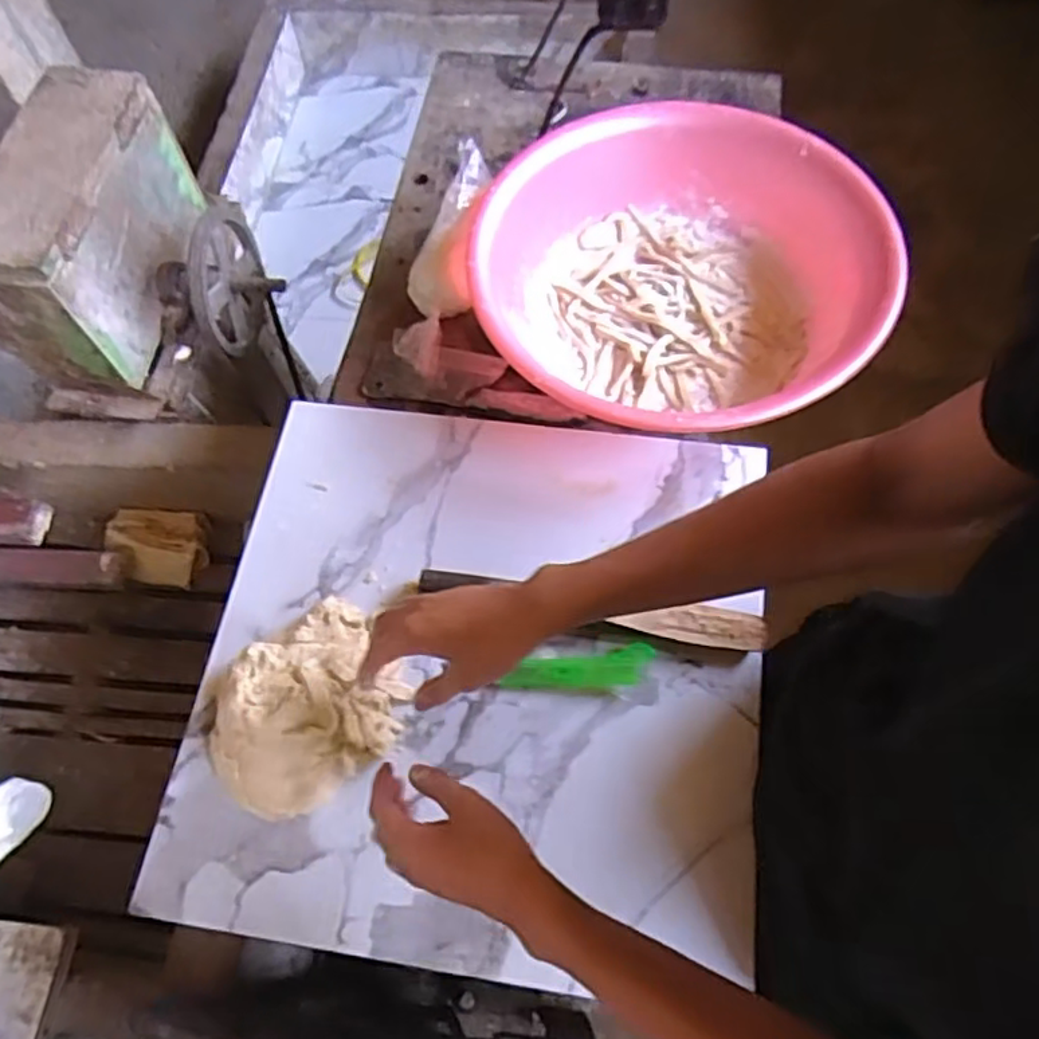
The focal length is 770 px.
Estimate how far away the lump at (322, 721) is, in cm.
66.2
